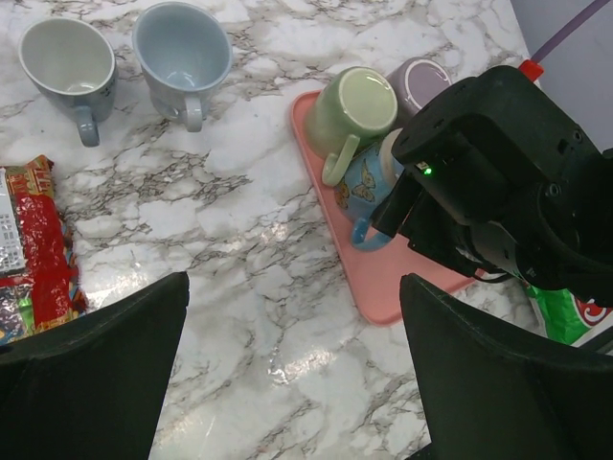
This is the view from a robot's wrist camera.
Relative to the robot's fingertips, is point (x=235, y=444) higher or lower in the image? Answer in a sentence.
Point (x=235, y=444) is lower in the image.

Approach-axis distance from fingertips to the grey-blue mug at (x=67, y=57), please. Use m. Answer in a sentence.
Along the tool axis, the grey-blue mug at (x=67, y=57) sits beyond the tool tip by 0.261 m.

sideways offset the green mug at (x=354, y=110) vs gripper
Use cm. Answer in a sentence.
The sideways correction needed to align the end effector with the green mug at (x=354, y=110) is 5.5 cm to the right.

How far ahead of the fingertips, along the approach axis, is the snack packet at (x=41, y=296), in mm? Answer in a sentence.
Along where the gripper points, the separation between its tips and the snack packet at (x=41, y=296) is 83 mm.

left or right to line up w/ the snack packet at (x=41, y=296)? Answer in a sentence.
Measured against the claw, the snack packet at (x=41, y=296) lies left.

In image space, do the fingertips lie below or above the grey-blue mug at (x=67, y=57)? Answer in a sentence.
In the shot, the fingertips are below the grey-blue mug at (x=67, y=57).

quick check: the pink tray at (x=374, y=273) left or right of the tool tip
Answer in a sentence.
To bring the tool in line with the pink tray at (x=374, y=273), nudge it right.

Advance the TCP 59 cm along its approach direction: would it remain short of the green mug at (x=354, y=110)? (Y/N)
N

